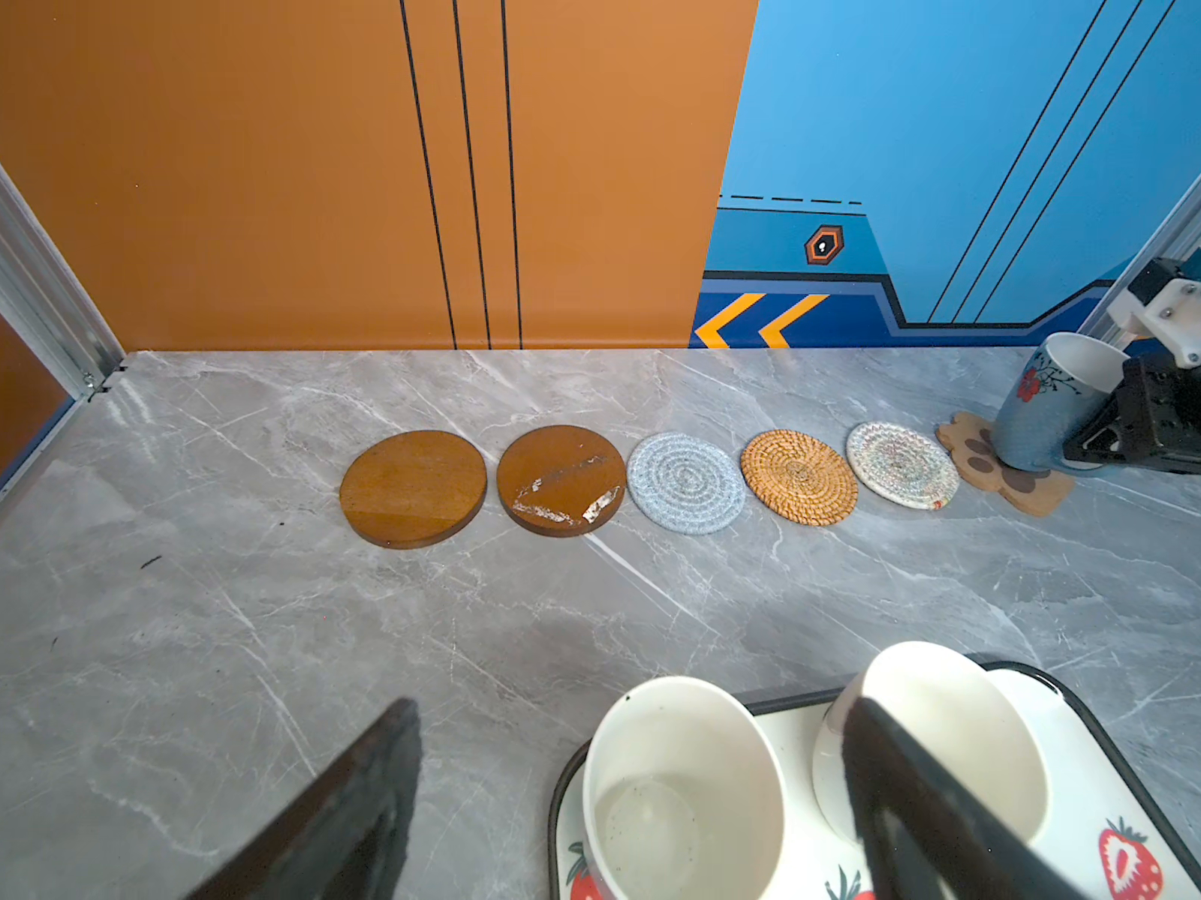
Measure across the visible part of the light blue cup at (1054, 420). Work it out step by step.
Physical size ≈ 11.9 cm
Endpoints: (1045, 469), (1071, 332)
Size in the image = √((1071 - 1045)² + (469 - 332)²) = 139 px
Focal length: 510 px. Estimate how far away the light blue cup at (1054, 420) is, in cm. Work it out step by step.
Distance = focal length · physical size / size in the image = 510 · 11.9 / 139 = 43.7 cm
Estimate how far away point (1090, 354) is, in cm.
45.6
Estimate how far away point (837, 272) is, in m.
0.592
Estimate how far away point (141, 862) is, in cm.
24.8
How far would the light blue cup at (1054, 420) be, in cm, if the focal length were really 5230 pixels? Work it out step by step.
Distance = focal length · physical size / size in the image = 5230 · 11.9 / 139 = 447.7 cm
